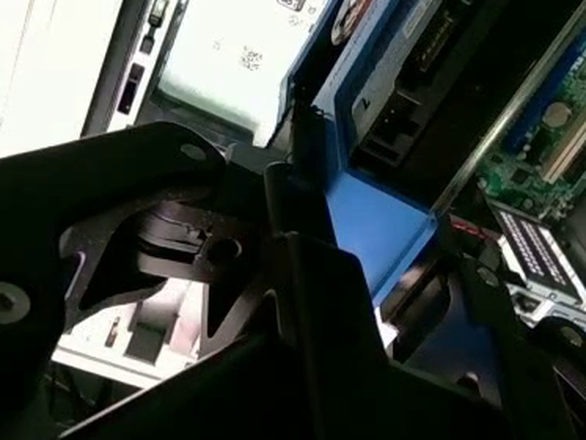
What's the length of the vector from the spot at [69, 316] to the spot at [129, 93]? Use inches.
Approx. 8.9 in

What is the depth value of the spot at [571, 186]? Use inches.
Approx. 19.3 in

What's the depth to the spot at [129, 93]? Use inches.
Approx. 11.8 in

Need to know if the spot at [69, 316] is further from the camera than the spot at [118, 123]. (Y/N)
N

